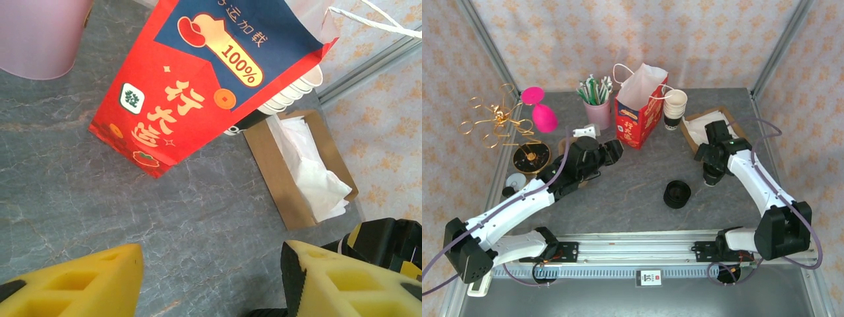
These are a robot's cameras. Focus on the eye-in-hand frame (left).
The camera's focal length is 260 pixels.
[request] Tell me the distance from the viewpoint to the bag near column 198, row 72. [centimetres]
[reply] Approximately 21.6 cm.
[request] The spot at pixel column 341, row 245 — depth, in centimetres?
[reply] Approximately 37.1 cm.
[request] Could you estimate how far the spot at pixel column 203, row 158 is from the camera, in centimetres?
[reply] Approximately 42.6 cm.
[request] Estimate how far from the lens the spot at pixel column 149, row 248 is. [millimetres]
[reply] Approximately 316 mm.
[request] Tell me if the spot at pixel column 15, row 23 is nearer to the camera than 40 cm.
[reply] Yes.
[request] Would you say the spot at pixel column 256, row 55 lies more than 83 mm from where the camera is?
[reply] Yes.
